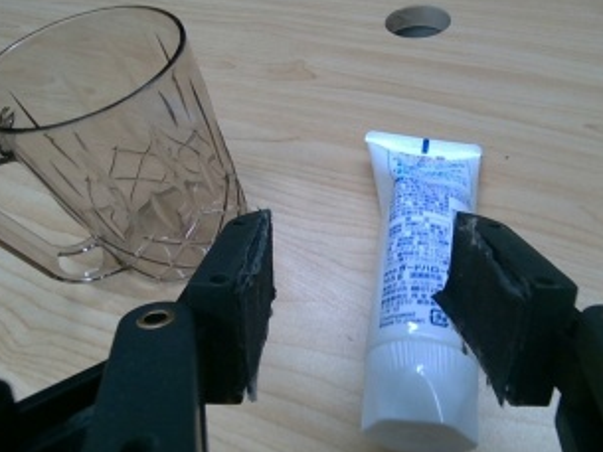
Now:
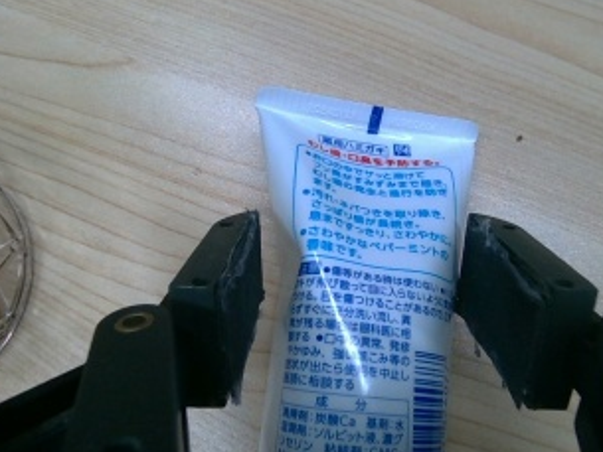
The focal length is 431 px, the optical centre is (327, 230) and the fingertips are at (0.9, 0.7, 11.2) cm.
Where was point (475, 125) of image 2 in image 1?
[480, 147]
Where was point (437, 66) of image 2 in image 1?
[457, 130]
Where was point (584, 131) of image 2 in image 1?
[543, 152]
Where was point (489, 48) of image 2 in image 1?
[485, 121]
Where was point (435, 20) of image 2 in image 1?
[454, 111]
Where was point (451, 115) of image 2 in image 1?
[466, 143]
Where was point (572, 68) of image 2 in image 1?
[533, 127]
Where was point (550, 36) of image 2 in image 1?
[519, 115]
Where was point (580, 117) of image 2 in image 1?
[541, 146]
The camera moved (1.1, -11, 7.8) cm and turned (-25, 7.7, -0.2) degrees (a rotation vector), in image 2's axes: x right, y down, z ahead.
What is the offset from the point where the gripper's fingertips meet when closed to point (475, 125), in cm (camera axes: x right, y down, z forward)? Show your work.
Match in image 1: (480, 147)
Lens distortion: small
With the camera's turn undone = (480, 147) rotated by (25, -7.7, 0.2) degrees = (441, -72)
Disparity in y = -72 - 125 = -197 px
Pixels from centre = -72 - 230 = -302 px
Depth = (focal length * move down - pixels from centre * move ahead) / disparity = (431 * (-11) - (-302) * 7.8) / (-197) = (-4741 - (-2355.6)) / (-197) = -2385.4 / (-197) = 12.1 cm
Right of the camera = (x - centre x) * depth / focal length = (475 - 327) * 12.1 / 431 = 4.2 cm
Down from the camera = (y - centre y) * depth / focal length = (125 - 230) * 12.1 / 431 = -2.9 cm
Offset = (right, down, depth) - fingertips = (4.2, -2.9, 12.1) - (0.9, 0.7, 11.2) = (3.3, -3.6, 0.9) cm
Between the fingers? no
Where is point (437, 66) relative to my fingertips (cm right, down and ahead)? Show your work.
Match in image 1: (457, 130)
Lens distortion: small
With the camera's turn undone = (457, 130) rotated by (25, -7.7, 0.2) degrees = (418, -98)
Disparity in y = -98 - 66 = -164 px
Pixels from centre = -98 - 230 = -328 px
Depth = (focal length * move down - pixels from centre * move ahead) / disparity = (431 * (-11) - (-328) * 7.8) / (-164) = (-4741 - (-2558.4)) / (-164) = -2182.6 / (-164) = 13.3 cm
Right of the camera = (x - centre x) * depth / focal length = (437 - 327) * 13.3 / 431 = 3.4 cm
Down from the camera = (y - centre y) * depth / focal length = (66 - 230) * 13.3 / 431 = -5.1 cm
Offset = (right, down, depth) - fingertips = (3.4, -5.1, 13.3) - (0.9, 0.7, 11.2) = (2.5, -5.8, 2.1) cm
Between the fingers? no
